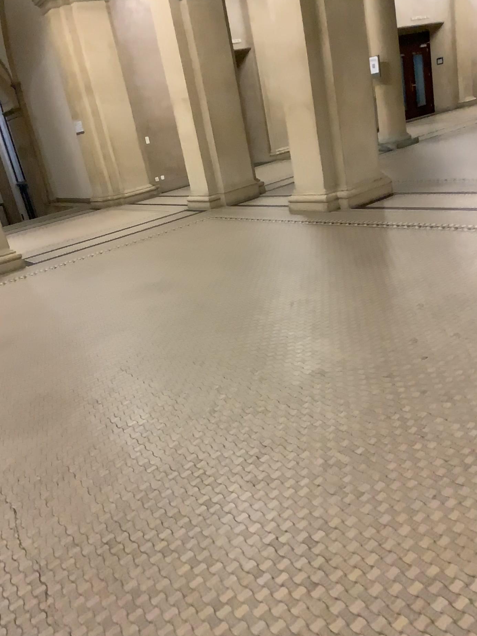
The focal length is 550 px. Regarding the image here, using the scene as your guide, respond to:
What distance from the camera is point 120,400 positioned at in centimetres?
304

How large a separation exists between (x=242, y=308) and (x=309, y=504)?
225cm

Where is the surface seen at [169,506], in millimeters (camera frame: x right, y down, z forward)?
(-265, 728, 2123)

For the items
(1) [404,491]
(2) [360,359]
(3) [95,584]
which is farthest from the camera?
(2) [360,359]

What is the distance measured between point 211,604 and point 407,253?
351cm

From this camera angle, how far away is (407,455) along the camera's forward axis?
213 centimetres

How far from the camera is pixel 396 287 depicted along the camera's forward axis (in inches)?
152

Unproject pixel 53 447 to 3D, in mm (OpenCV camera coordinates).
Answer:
(-915, 640, 2714)

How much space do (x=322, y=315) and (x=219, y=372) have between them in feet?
2.96

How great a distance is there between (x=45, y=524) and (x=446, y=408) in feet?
5.63

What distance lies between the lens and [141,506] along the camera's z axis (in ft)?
7.07

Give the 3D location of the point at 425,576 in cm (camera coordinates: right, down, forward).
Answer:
(54, 75, 160)

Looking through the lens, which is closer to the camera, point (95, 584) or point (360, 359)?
point (95, 584)

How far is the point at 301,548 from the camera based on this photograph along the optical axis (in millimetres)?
1792

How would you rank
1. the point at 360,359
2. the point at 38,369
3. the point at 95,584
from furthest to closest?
the point at 38,369 > the point at 360,359 > the point at 95,584

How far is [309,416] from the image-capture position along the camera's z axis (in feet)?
8.28

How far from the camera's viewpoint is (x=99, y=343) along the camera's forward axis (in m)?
3.93

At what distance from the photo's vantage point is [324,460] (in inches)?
86.6

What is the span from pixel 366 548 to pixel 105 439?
1.42m

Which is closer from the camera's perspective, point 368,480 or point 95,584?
point 95,584

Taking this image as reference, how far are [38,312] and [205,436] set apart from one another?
2.96 meters

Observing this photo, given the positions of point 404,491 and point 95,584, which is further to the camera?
point 404,491

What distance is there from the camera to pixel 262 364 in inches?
123
